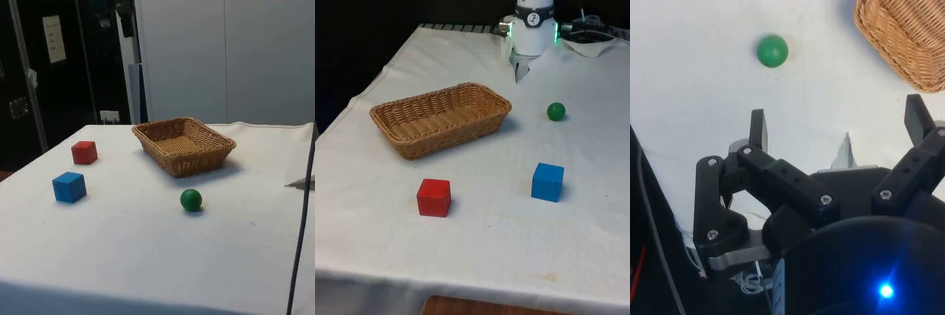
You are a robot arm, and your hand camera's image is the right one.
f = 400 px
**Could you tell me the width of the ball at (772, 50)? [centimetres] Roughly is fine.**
Approximately 4 cm

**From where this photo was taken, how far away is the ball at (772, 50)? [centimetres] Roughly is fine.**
Approximately 54 cm

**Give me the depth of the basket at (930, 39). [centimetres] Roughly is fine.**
Approximately 55 cm

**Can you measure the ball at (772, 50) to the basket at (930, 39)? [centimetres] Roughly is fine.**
Approximately 22 cm

